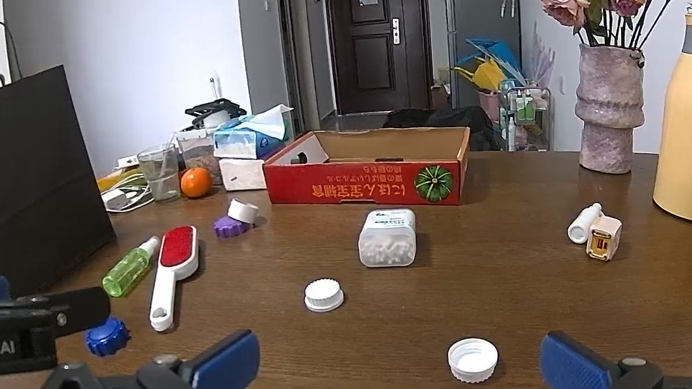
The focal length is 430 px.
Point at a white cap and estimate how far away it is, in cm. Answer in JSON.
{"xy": [473, 360], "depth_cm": 34.0}
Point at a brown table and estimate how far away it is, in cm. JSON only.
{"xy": [662, 336], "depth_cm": 35.3}
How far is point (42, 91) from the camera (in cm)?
47.8
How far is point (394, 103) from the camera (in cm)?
491.4
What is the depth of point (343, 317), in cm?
42.7
